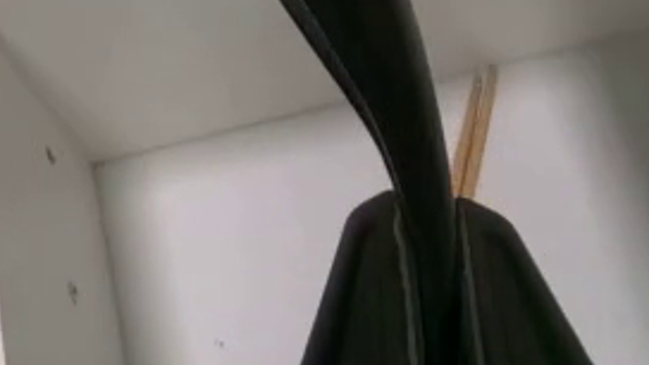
- Is the separation between the spot at column 633, row 146 and the camera under 30 cm? True or false?
- False
- From where the camera stands, is the spot at column 22, row 351 or the spot at column 213, row 172 closer?
- The spot at column 22, row 351
- Find the distance between the spot at column 597, row 122 and the spot at column 101, row 134.
- 24.8 cm
- What distance is there between the spot at column 22, row 351 and the spot at column 213, row 172?
- 17.1 cm
- For this image, determine the depth of the spot at column 597, row 122.
- 39.8 cm
- How far into the scene is the spot at column 304, row 99, counting from the camera?
- 40.3 cm
- Estimate the true distance between the spot at column 304, row 99 and the spot at column 633, row 146.
- 16.9 cm
